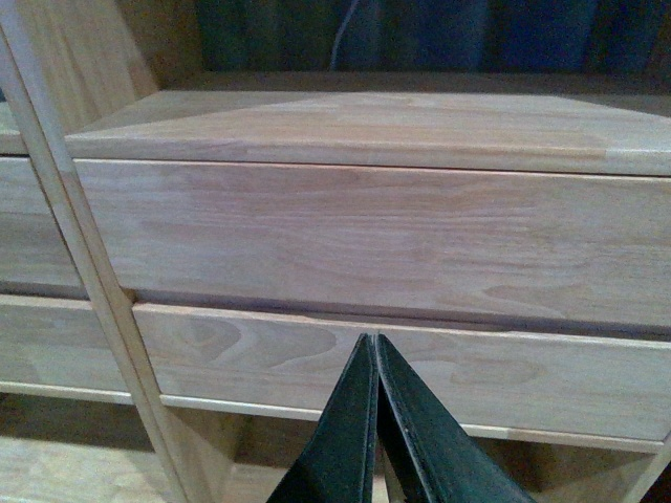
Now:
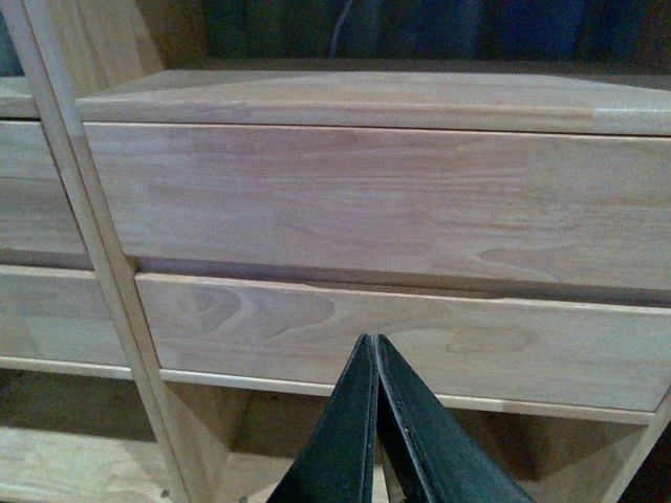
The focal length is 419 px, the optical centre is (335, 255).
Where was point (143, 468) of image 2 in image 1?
[146, 480]
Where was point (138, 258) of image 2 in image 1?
[135, 290]
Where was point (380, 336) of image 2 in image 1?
on the gripper
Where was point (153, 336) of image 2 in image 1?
[152, 364]
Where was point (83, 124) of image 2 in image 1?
[73, 160]
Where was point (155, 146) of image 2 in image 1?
[149, 183]
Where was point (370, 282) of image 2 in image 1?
[372, 315]
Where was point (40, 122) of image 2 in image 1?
[29, 158]
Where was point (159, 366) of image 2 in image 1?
[160, 392]
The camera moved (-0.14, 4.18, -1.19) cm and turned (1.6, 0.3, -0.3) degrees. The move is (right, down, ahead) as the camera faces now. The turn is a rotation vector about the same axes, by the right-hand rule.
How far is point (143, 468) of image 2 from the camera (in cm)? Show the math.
Match in image 1: (146, 480)
Lens distortion: small
Corrected for the turn = (146, 480) rotated by (-1.6, -0.3, 0.3) degrees = (139, 495)
Disparity in y = 495 - 468 = 27 px
Pixels from centre = 495 - 255 = 240 px
Depth = (focal length × move down - pixels from centre × move ahead) / disparity = (419 × 4.18 - 240 × (-1.19)) / 27 = (1751.42 - (-285.6)) / 27 = 2037.02 / 27 = 75.4 cm
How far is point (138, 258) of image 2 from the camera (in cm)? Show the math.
Match in image 1: (135, 290)
Lens distortion: small
Corrected for the turn = (135, 290) rotated by (-1.6, -0.3, 0.3) degrees = (132, 301)
Disparity in y = 301 - 258 = 43 px
Pixels from centre = 301 - 255 = 46 px
Depth = (focal length × move down - pixels from centre × move ahead) / disparity = (419 × 4.18 - 46 × (-1.19)) / 43 = (1751.42 - (-54.74)) / 43 = 1806.16 / 43 = 42.0 cm
